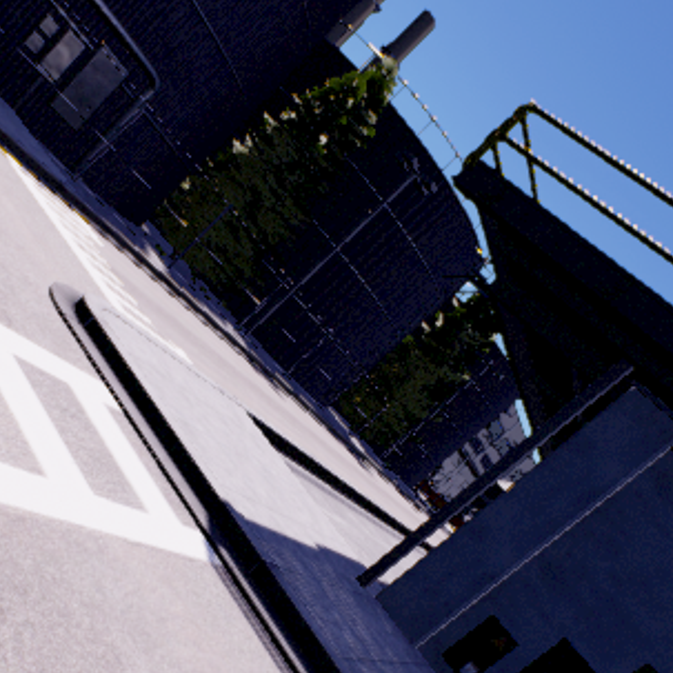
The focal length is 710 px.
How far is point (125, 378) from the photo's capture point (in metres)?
8.86

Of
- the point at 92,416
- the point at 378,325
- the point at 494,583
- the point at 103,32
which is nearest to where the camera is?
the point at 92,416

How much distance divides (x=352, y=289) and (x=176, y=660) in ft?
113

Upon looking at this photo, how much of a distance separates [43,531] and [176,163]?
2420 centimetres

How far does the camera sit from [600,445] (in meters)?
10.8

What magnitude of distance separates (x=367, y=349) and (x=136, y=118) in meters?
22.5

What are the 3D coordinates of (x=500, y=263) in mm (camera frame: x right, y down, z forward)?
(2539, -1032, 12191)

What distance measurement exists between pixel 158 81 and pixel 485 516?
58.5 feet

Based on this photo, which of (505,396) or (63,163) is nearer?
(63,163)

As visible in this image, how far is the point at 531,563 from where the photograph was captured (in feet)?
34.6

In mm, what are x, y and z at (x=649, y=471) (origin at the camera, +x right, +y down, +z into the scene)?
(4437, 2025, 10605)

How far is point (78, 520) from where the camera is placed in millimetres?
5017

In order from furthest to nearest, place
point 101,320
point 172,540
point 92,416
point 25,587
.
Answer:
point 101,320 → point 92,416 → point 172,540 → point 25,587

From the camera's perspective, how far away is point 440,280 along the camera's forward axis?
41866 millimetres

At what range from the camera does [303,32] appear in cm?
2742

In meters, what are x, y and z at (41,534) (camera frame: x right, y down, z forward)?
(-1.98, 1.31, 4.40)

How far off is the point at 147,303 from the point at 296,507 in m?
7.42

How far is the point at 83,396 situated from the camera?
291 inches

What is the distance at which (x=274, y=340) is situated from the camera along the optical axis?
125 feet

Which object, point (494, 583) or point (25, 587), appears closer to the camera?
point (25, 587)

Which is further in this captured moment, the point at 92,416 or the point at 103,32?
the point at 103,32

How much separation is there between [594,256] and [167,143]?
19.7 meters

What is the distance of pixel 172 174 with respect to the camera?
27.6 metres
